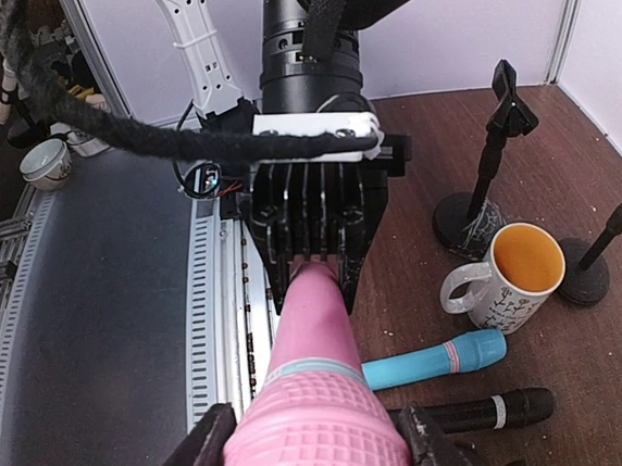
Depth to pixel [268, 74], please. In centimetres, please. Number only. 18.6
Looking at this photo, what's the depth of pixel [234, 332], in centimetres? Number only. 44.7
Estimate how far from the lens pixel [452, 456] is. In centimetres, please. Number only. 6.5
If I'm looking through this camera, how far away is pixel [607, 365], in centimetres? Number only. 35.1
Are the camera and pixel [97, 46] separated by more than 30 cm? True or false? True
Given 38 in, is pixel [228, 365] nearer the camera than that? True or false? True
